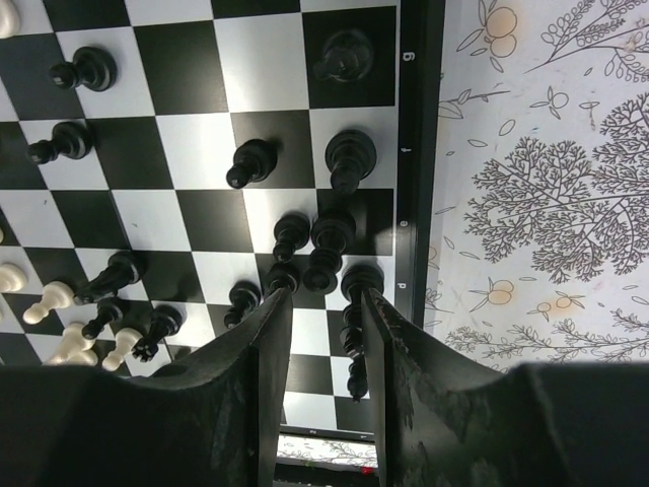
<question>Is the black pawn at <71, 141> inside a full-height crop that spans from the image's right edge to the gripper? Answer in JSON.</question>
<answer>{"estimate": "no"}</answer>
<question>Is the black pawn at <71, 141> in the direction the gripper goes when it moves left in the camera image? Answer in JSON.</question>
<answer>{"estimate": "yes"}</answer>
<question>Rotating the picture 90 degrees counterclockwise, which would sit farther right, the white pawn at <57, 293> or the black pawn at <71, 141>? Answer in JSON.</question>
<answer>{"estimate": "the white pawn"}</answer>
